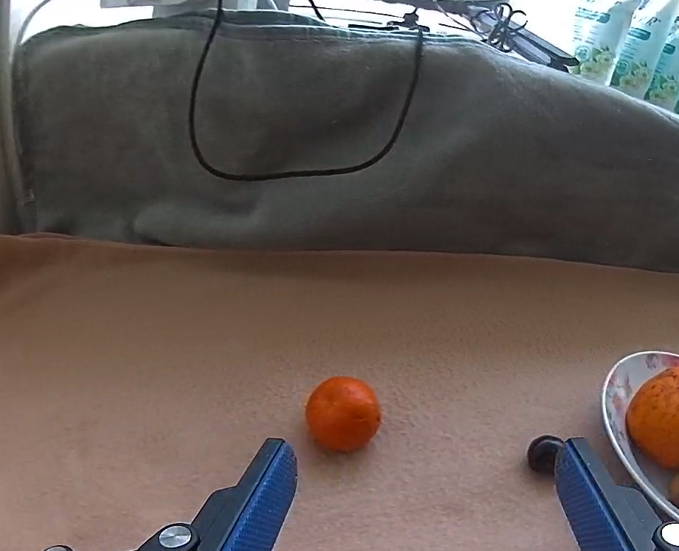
Q: Estimate how far from the lens pixel (77, 309) is. Reply in plain English.
A: The estimated depth of pixel (77, 309) from the camera is 30.9 cm.
Q: the depth at pixel (587, 260)? Reply in plain English.
A: Pixel (587, 260) appears at a camera distance of 41.3 cm.
Q: Guess how far pixel (431, 443) is from the lens. Reply in plain English.
A: The camera is separated from pixel (431, 443) by 24.1 cm.
Q: Guess how far pixel (190, 250) is from the lens. Reply in plain English.
A: From the lens, pixel (190, 250) is about 37.0 cm away.
